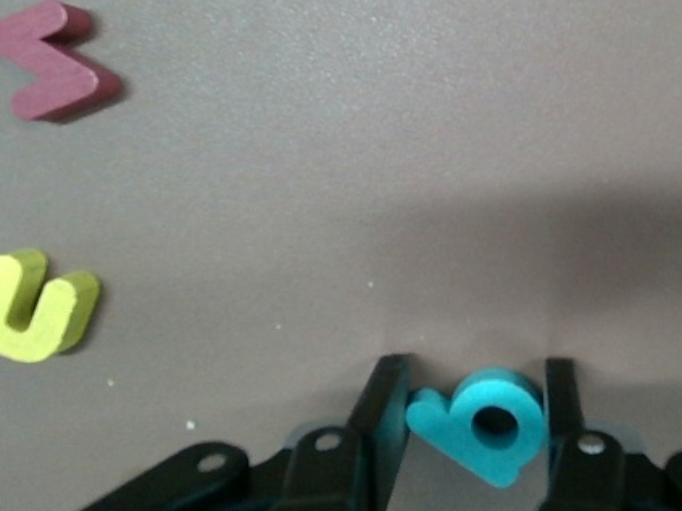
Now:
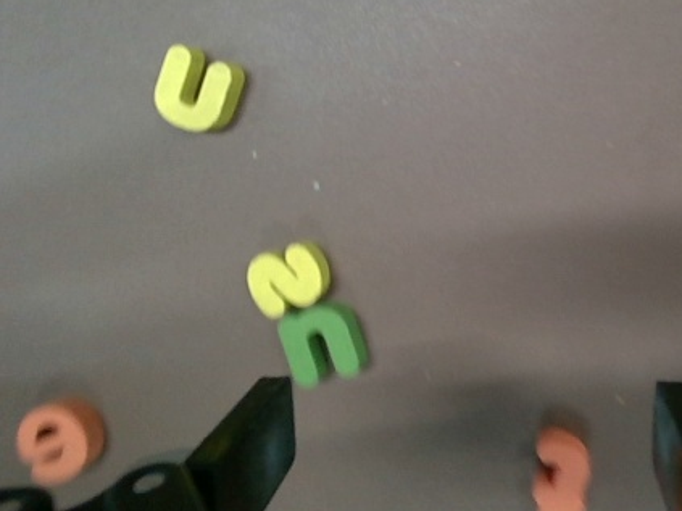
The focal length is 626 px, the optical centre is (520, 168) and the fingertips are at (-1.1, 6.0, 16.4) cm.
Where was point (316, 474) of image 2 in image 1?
out of view
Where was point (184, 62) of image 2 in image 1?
[13, 275]
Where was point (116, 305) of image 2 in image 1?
out of view
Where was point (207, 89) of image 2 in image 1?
[43, 312]
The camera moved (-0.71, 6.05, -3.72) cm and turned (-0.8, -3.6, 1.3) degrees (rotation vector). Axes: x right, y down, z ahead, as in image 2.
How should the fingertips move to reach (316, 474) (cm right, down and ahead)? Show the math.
Same point in image 1: out of view, so can't triangulate
Depth: about 21.2 cm
Right of the camera: about -7.0 cm
Down from the camera: about 10.5 cm
Offset = (right, down, depth) - fingertips = (-7.0, 10.5, 21.2) - (-1.1, 6.0, 16.4) = (-5.9, 4.5, 4.8) cm
Would closing now pinch that exact spot? no
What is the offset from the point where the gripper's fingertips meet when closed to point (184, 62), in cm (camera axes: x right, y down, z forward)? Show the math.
Same point in image 1: (13, 275)
Lens distortion: small
With the camera's turn undone = (13, 275) rotated by (0.8, 3.6, -1.3) degrees = (78, 272)
Parallax in y = 272 - 62 = 210 px
Pixels from centre = 272 - 168 = 104 px
Depth = (focal length * move down - pixels from centre * move ahead) / parallax = (626 * 6.05 - 104 * (-3.72)) / 210 = (3787.3 - (-386.88)) / 210 = 4174.18 / 210 = 19.9 cm
Right of the camera = (x - centre x) * depth / focal length = (184 - 520) * 19.9 / 626 = -10.7 cm
Down from the camera = (y - centre y) * depth / focal length = (62 - 168) * 19.9 / 626 = -3.4 cm
Offset = (right, down, depth) - fingertips = (-10.7, -3.4, 19.9) - (-1.1, 6.0, 16.4) = (-9.6, -9.4, 3.5) cm
Would closing now pinch that exact spot? no
